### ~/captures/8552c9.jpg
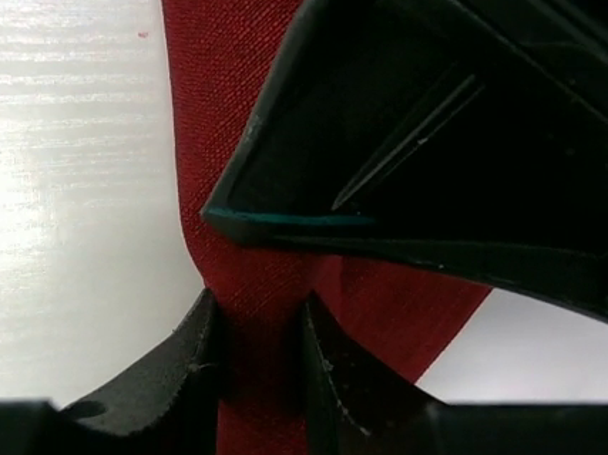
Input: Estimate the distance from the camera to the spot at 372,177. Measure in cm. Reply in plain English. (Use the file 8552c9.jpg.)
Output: The depth is 9.8 centimetres.
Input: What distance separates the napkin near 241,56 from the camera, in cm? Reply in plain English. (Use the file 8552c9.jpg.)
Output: 12.3 centimetres.
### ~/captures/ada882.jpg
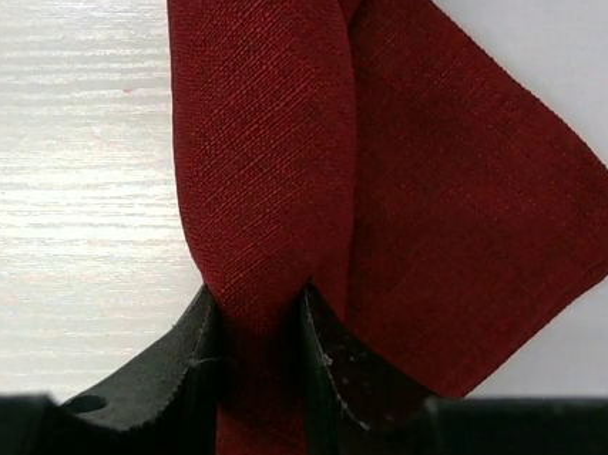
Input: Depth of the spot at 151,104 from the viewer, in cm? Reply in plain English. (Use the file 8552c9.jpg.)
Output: About 14.6 centimetres from the camera.
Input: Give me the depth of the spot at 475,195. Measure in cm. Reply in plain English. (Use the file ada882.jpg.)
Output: It's roughly 16.0 centimetres from the lens.
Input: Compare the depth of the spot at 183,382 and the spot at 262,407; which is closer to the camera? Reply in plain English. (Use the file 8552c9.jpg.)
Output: The spot at 183,382 is closer.
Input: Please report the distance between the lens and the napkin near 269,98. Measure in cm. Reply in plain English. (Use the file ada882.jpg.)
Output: The napkin near 269,98 sits about 12.7 centimetres away.
